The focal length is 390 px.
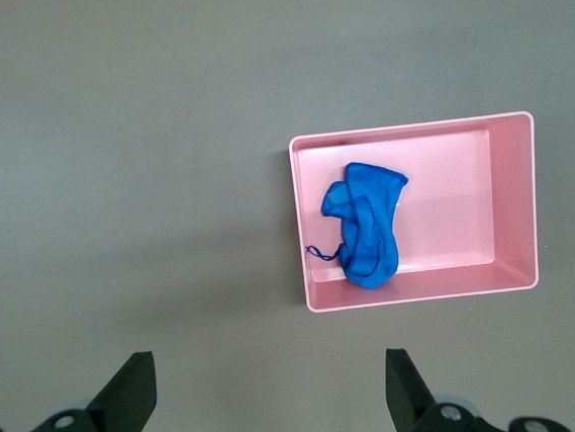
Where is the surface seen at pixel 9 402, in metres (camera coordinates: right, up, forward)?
(-0.479, -0.321, 0.680)

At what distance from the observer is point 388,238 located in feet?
1.931

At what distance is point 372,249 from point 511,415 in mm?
397

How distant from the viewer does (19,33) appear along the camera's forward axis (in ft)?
1.949

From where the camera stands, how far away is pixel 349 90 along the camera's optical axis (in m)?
0.592

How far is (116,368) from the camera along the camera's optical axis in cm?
66.7

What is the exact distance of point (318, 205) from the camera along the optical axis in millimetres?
618

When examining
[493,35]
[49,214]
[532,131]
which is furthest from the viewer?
[49,214]

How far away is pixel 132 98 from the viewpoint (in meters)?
0.603

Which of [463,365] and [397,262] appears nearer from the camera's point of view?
[397,262]

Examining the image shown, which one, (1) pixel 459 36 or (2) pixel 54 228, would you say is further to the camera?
(2) pixel 54 228

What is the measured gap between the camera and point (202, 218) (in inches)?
24.67

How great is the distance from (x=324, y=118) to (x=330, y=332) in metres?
0.346

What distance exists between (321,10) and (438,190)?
0.326m

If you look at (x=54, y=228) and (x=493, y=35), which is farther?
(x=54, y=228)

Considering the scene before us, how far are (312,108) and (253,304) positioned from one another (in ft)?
1.070

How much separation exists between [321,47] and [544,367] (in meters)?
0.641

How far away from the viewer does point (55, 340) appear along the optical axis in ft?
2.173

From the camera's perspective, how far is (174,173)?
61.8 centimetres

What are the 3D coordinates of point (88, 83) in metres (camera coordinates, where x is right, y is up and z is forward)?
(-0.305, 0.203, 0.602)

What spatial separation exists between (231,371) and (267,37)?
54.0 cm

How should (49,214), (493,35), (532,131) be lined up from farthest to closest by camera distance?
(49,214), (493,35), (532,131)

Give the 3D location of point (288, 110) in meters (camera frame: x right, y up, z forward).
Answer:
(0.002, 0.161, 0.599)
